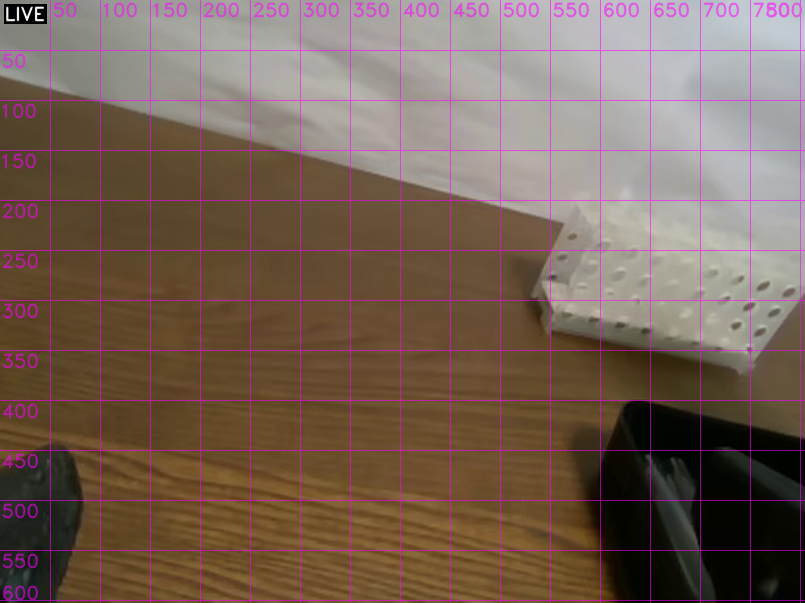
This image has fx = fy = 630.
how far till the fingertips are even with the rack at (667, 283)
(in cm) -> 35.3
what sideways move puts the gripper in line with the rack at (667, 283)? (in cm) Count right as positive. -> 19.1
